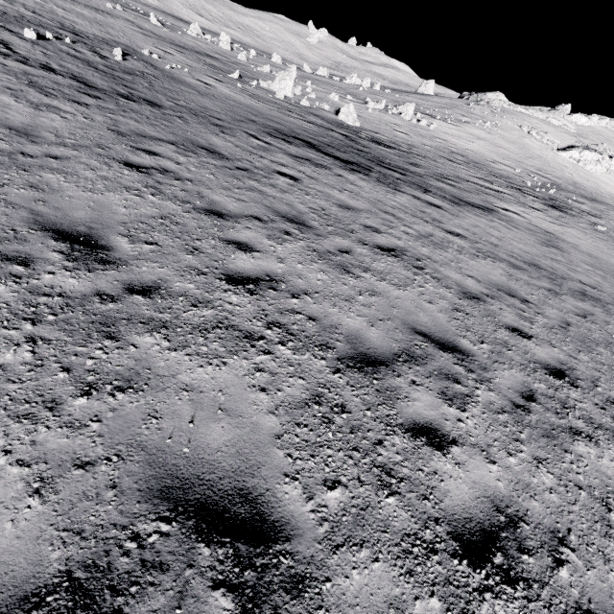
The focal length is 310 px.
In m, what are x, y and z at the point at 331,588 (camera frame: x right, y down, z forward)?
(0.18, 2.08, 2.26)

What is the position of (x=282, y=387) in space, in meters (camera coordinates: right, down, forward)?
(-0.28, 0.90, 3.46)

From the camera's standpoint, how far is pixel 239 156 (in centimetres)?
921

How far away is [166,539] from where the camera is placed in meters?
2.17

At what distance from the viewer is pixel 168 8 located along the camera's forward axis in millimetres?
60906

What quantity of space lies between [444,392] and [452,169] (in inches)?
884

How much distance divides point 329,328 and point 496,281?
238 inches

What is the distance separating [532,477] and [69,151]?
931 centimetres

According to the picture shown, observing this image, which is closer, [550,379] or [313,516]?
[313,516]

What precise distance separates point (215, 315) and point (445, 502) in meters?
3.28

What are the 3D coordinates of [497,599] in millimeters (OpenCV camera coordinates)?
(1586, 2433, 2557)

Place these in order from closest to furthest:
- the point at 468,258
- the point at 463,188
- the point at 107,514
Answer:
the point at 107,514
the point at 468,258
the point at 463,188

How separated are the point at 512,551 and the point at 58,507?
3.85 metres

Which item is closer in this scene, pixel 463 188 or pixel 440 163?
pixel 463 188

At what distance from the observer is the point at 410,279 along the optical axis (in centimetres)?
658

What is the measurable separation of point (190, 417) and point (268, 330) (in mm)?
1506

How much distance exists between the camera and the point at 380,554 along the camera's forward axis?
8.31 ft

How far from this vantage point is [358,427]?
338cm

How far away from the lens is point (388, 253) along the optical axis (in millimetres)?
7258

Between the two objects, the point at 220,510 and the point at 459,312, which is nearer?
the point at 220,510

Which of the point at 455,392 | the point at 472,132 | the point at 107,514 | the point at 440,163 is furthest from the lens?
the point at 472,132

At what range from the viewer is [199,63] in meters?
21.9

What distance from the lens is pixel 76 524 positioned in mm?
2086
